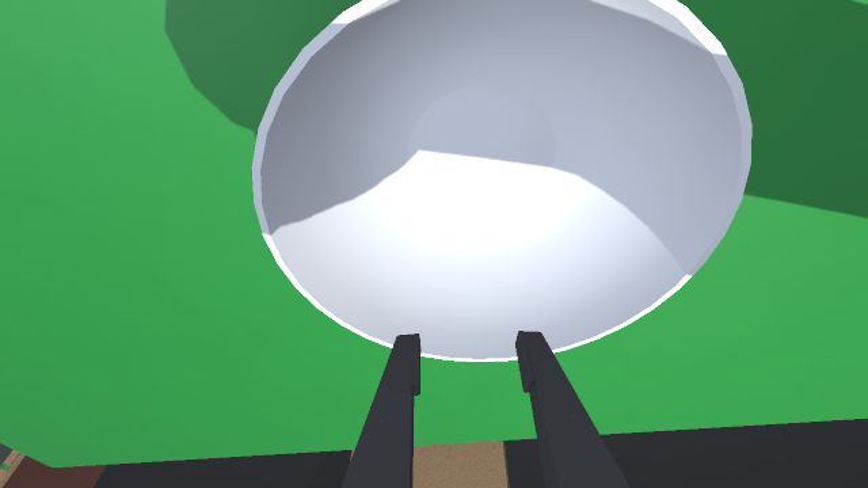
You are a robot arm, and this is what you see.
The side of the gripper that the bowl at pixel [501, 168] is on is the right.
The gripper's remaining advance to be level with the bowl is 10.6 cm.
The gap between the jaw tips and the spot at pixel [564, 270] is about 11.4 cm.
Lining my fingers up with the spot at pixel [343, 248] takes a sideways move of 5.7 cm left.
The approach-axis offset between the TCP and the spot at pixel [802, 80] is 10.9 cm.
